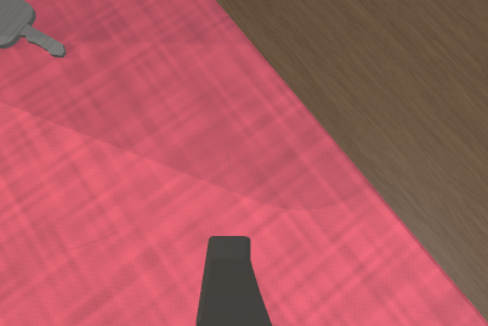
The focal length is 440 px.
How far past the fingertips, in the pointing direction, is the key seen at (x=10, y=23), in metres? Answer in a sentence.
The key seen at (x=10, y=23) lies ahead of the gripper tips, along the gripper axis, by 0.118 m.
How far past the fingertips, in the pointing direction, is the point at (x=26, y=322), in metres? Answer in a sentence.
The point at (x=26, y=322) lies ahead of the gripper tips, along the gripper axis, by 0.040 m.
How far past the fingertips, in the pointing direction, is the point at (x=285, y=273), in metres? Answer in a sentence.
The point at (x=285, y=273) lies ahead of the gripper tips, along the gripper axis, by 0.054 m.
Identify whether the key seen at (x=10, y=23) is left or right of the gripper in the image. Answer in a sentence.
The key seen at (x=10, y=23) lies to the gripper's left.
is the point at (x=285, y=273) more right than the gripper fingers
Yes.
